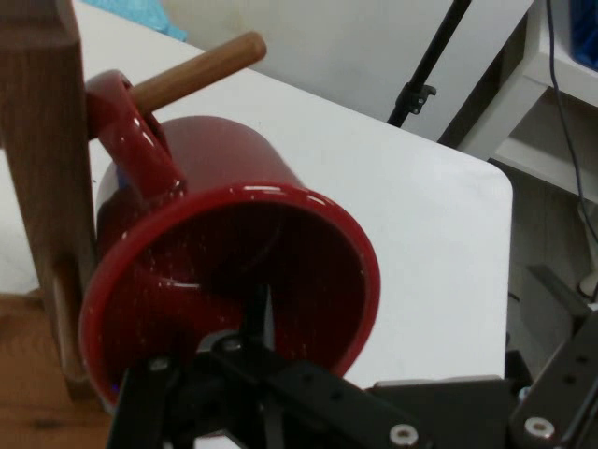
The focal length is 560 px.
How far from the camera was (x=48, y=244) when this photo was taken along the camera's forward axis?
0.207 meters

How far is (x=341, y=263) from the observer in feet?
0.706

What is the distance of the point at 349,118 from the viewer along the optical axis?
23.84 inches

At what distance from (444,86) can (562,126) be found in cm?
34.1

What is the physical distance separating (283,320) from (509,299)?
107.5 cm

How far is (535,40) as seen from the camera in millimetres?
965

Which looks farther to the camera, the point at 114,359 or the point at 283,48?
the point at 283,48

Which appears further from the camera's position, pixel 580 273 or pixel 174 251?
pixel 580 273

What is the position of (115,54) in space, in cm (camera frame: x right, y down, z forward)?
(-18.3, -16.8, 56.7)

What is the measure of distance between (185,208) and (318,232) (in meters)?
0.084

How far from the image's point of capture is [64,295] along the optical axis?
0.212 meters

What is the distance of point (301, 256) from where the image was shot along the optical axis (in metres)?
0.253

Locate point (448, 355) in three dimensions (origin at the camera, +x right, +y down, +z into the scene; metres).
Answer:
(0.125, 0.111, 0.475)

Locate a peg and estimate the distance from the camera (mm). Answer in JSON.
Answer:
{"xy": [197, 70], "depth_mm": 175}

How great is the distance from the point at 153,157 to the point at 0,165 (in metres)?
0.355

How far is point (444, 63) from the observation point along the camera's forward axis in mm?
997

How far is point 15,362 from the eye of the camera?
0.373 metres

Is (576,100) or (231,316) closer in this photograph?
(231,316)
